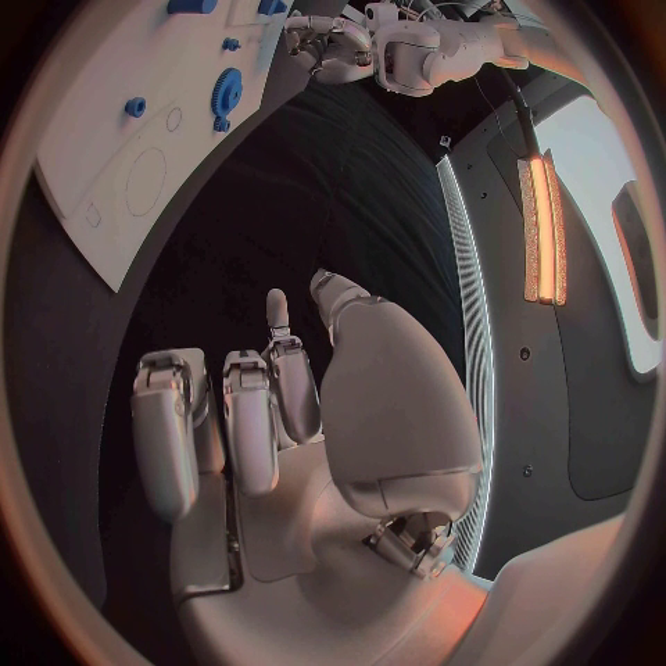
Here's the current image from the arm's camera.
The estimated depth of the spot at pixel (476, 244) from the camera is one hundred seventy-one centimetres.
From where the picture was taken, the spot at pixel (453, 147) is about two hundred fourteen centimetres away.
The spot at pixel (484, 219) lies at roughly one hundred fifty-eight centimetres from the camera.
